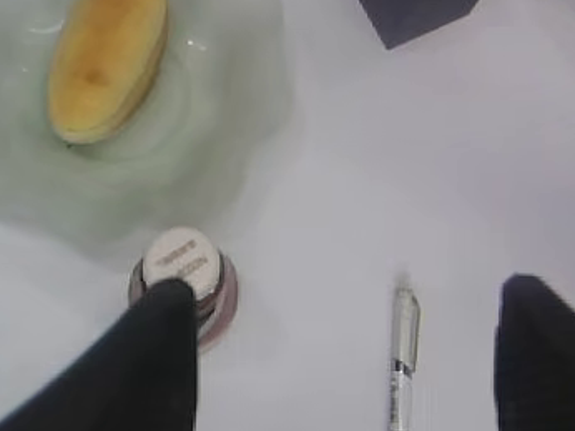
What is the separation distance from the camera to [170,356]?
10.5 centimetres

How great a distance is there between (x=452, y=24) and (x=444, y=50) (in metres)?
0.022

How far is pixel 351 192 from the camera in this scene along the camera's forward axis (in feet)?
1.752

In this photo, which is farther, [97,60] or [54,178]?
[54,178]

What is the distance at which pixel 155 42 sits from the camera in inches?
19.30

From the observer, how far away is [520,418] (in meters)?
0.109

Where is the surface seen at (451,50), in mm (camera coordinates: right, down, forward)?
(116, -116, 565)

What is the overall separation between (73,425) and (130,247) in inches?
17.09

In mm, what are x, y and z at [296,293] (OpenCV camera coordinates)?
(6, 48, 516)

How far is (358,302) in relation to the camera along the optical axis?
1.700 ft

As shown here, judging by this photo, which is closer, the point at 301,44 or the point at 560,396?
the point at 560,396

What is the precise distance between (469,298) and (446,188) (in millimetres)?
73

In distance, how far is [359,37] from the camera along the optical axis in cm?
56.0

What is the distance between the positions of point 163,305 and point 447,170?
0.453 metres

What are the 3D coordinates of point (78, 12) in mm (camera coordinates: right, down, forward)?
(-123, -120, 482)

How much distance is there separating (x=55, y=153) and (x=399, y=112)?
225 millimetres

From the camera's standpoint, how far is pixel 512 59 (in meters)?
0.569

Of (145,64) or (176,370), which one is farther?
(145,64)

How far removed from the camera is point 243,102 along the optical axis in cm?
51.2

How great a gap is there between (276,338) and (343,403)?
0.180 ft

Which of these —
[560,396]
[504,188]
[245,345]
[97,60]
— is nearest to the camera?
[560,396]

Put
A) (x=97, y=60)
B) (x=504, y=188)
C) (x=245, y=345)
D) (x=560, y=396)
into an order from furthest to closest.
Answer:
(x=504, y=188)
(x=245, y=345)
(x=97, y=60)
(x=560, y=396)

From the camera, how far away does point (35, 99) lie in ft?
1.719
